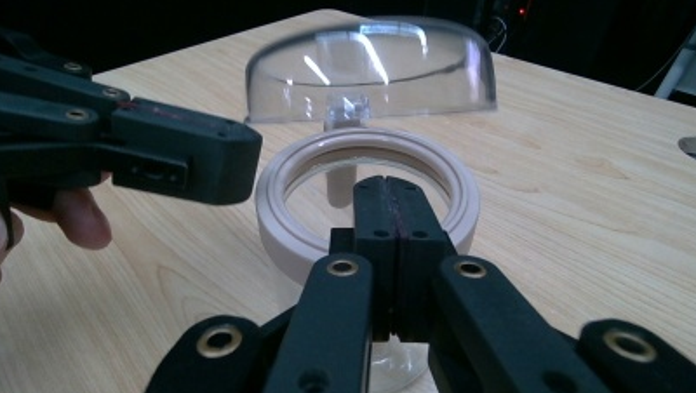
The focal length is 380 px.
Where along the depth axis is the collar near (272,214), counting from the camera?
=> 0.125 m
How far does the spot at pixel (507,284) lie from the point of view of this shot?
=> 0.067 m
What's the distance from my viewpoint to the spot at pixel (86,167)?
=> 0.100 m
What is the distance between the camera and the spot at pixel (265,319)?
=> 0.198 m
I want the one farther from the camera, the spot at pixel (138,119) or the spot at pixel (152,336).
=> The spot at pixel (152,336)
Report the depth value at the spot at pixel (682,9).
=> 1.242 m
